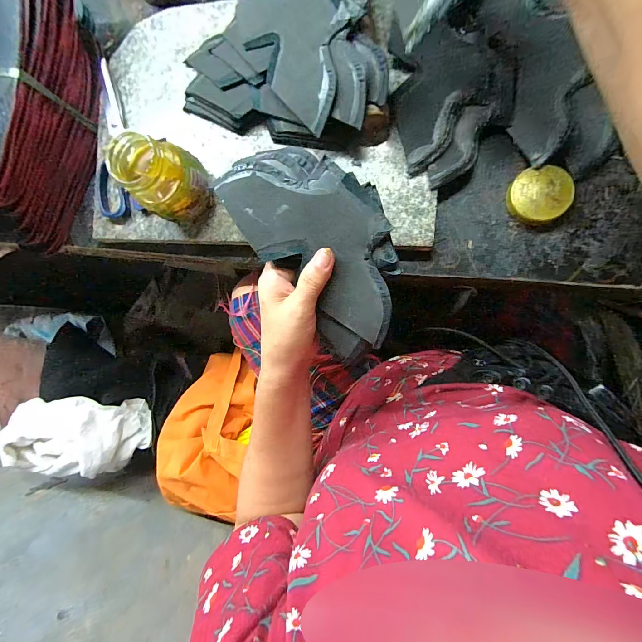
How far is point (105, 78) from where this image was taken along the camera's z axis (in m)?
0.382

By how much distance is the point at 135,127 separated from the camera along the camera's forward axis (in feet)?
1.241

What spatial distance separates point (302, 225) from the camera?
0.255 metres

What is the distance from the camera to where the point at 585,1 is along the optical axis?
0.205 meters

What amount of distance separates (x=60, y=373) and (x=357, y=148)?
0.693m

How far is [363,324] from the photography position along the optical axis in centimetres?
26.7

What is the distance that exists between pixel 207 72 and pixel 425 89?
0.771ft

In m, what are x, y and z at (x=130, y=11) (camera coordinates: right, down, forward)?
(-0.246, -0.400, 0.407)

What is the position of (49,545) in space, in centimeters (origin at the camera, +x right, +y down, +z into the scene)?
(-44.8, 37.0, 52.1)

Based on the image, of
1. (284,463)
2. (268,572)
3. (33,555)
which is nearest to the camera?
(268,572)

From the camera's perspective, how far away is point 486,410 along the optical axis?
28.0 cm

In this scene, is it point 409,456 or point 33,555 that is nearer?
point 409,456

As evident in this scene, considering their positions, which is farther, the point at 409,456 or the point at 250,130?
the point at 250,130

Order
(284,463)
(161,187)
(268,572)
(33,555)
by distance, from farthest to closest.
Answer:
(33,555), (284,463), (161,187), (268,572)

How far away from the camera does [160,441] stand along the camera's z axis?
21.01 inches

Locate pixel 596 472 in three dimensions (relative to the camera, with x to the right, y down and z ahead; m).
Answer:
(0.168, 0.093, 0.193)

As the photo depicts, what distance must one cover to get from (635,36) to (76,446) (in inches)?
33.11

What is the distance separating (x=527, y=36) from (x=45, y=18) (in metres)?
0.499

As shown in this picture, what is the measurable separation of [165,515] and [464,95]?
2.637 feet

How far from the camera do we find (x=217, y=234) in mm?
362

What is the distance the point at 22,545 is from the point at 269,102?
750mm

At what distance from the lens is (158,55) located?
37.5cm
